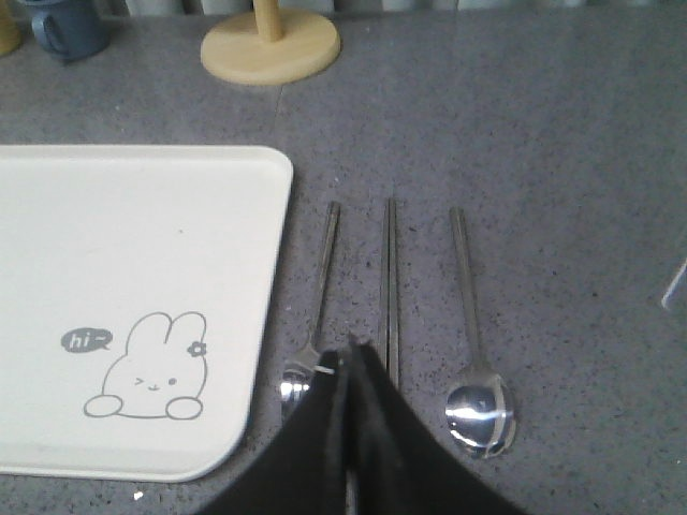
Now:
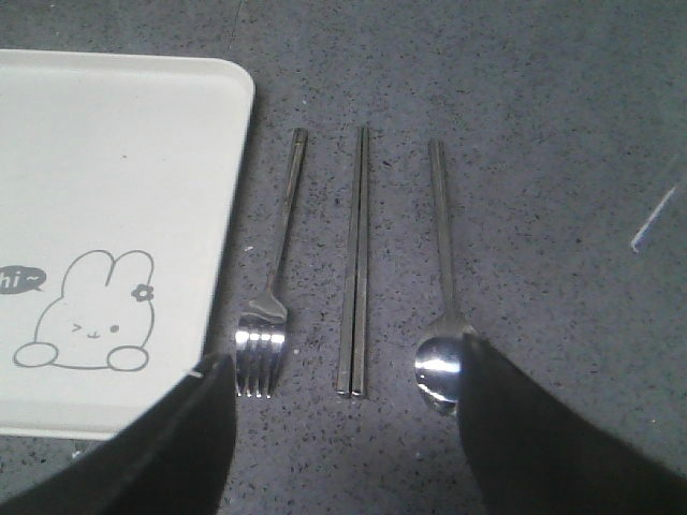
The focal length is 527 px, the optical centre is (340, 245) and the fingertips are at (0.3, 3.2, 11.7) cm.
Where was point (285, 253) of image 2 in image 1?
[323, 311]
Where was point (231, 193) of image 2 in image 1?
[274, 260]
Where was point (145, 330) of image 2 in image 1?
[199, 383]
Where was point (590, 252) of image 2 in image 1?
[607, 305]
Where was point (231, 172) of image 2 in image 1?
[273, 241]
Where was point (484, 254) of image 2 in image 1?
[507, 309]
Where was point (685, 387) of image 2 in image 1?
out of view
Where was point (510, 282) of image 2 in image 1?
[532, 334]
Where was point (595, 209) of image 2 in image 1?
[609, 265]
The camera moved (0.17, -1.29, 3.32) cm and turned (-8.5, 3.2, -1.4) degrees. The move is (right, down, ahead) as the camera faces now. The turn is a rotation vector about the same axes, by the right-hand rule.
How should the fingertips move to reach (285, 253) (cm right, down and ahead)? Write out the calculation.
Match in image 1: (323, 311)
Lens distortion: small
Without the rotation = (323, 311) rotated by (8.5, -3.2, 1.4) degrees = (293, 232)
Parallax in y = 232 − 253 = -21 px
Pixels from centre = 232 − 245 = -13 px
Depth = (focal length × move down − pixels from centre × move ahead) / parallax = (527 × (-1.29) − (-13) × 3.32) / (-21) = (-679.83 − (-43.16)) / (-21) = -636.67 / (-21) = 30.3 cm
Right of the camera = (x − centre x) × depth / focal length = (285 − 340) × 30.3 / 527 = -3.2 cm
Down from the camera = (y − centre y) × depth / focal length = (253 − 245) × 30.3 / 527 = 0.5 cm
From the fingertips = (right, down, depth) − fingertips = (-3.2, 0.5, 30.3) − (0.3, 3.2, 11.7) = (-3.5, -2.7, 18.6) cm
Would closing now pinch that exact spot? no
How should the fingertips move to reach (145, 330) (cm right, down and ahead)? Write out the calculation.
Match in image 1: (199, 383)
Lens distortion: small
Without the rotation = (199, 383) rotated by (8.5, -3.2, 1.4) degrees = (169, 300)
Parallax in y = 300 − 330 = -30 px
Pixels from centre = 300 − 245 = 55 px
Depth = (focal length × move down − pixels from centre × move ahead) / parallax = (527 × (-1.29) − 55 × 3.32) / (-30) = (-679.83 − 182.6) / (-30) = -862.43 / (-30) = 28.7 cm
Right of the camera = (x − centre x) × depth / focal length = (145 − 340) × 28.7 / 527 = -10.6 cm
Down from the camera = (y − centre y) × depth / focal length = (330 − 245) × 28.7 / 527 = 4.6 cm
From the fingertips = (right, down, depth) − fingertips = (-10.6, 4.6, 28.7) − (0.3, 3.2, 11.7) = (-10.9, 1.4, 17.0) cm
Would closing now pinch that exact spot? no
